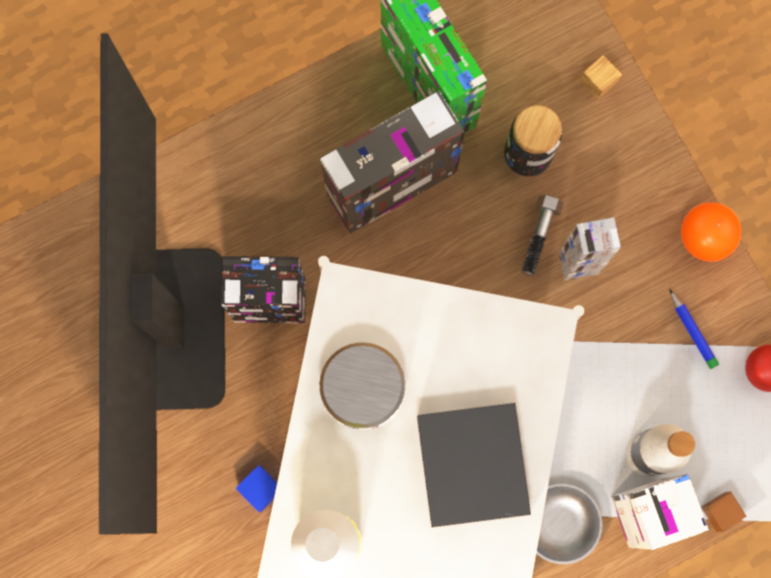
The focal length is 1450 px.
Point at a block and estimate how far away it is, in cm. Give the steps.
Pixel: (600, 76)
Edge pixels: (588, 88), (612, 65)
Apparent span = √((612 − 588)² + (88 − 65)²) = 33 px
True span ≈ 4.6 cm
Depth = focal length × true span ÷ apparent span = 1450 × 4.6 ÷ 33 = 202.1 cm
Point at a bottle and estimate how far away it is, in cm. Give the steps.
Pixel: (659, 450)
Edge pixels: (655, 427), (665, 473)
Apparent span = √((665 − 655)² + (473 − 427)²) = 47 px
True span ≈ 5.8 cm
Depth = focal length × true span ÷ apparent span = 1450 × 5.8 ÷ 47 = 178.9 cm
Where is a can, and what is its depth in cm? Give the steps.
Pixel: (362, 385)
Edge pixels: (357, 343), (367, 429)
Apparent span = √((367 − 357)² + (429 − 343)²) = 87 px
True span ≈ 8.5 cm
Depth = focal length × true span ÷ apparent span = 1450 × 8.5 ÷ 87 = 141.7 cm
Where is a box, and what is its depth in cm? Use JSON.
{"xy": [393, 162], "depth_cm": 179.5}
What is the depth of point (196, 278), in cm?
197.3
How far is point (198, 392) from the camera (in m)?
1.948
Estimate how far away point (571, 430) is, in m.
1.946
